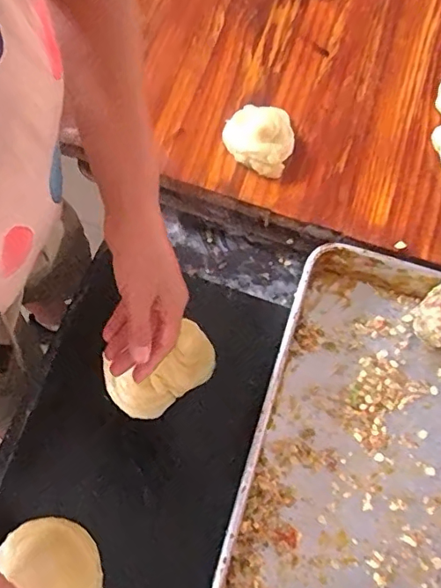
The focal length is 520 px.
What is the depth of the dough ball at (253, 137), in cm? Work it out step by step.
Edges: (265, 106), (265, 178)
Real size: about 8.5 cm
Size in the image = 178 - 106 = 72 px
Distance = focal length * real size / size in the image = 520 * 8.5 / 72 = 61.4 cm
